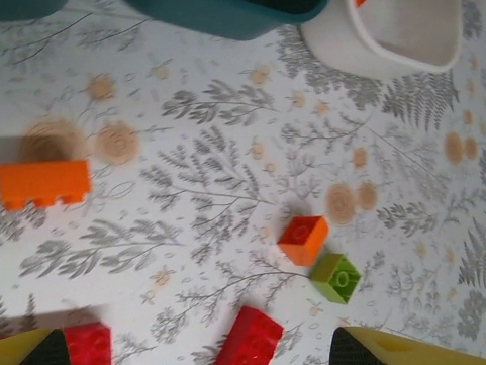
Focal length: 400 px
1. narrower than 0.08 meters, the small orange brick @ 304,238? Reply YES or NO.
YES
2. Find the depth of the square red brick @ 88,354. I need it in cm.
Maybe 23.0 centimeters.
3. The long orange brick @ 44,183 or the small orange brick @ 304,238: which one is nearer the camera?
Should be the long orange brick.
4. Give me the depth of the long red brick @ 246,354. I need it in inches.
About 11.2 inches.
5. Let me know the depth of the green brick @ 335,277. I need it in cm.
The green brick @ 335,277 sits about 33.1 centimeters away.
